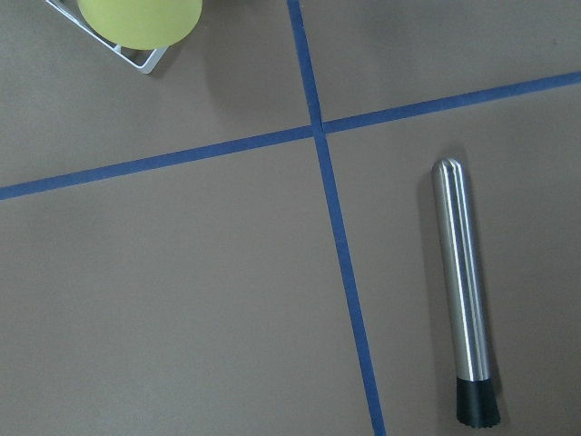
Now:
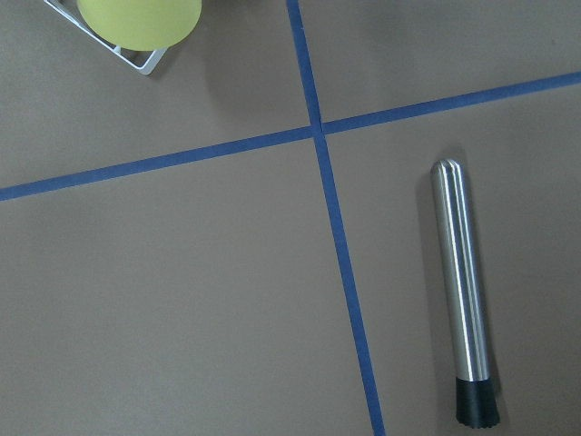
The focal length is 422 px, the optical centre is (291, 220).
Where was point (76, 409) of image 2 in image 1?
[76, 408]
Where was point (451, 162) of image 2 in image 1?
[452, 161]
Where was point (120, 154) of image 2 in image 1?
[120, 153]
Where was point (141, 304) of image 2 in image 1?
[141, 304]
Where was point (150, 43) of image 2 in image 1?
[150, 42]
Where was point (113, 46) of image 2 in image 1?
[114, 45]
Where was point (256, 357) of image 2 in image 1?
[256, 357]
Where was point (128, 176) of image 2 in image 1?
[128, 175]
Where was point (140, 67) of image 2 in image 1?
[140, 66]
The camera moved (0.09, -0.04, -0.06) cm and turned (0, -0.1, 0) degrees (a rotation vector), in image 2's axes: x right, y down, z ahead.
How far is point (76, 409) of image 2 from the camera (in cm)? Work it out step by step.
Same point in image 1: (76, 408)
Lens distortion: small
Corrected for the turn = (76, 408) rotated by (0, 0.1, 0) degrees = (77, 408)
Parallax in x = 77 - 76 = 1 px, too small to triangulate
Depth by eye ~ 35.0 cm
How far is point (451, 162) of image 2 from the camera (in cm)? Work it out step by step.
Same point in image 1: (452, 161)
Lens distortion: small
Corrected for the turn = (452, 161) rotated by (0, 0.1, 0) degrees = (453, 161)
Parallax in x = 453 - 451 = 2 px, too small to triangulate
Depth by eye ~ 33.3 cm
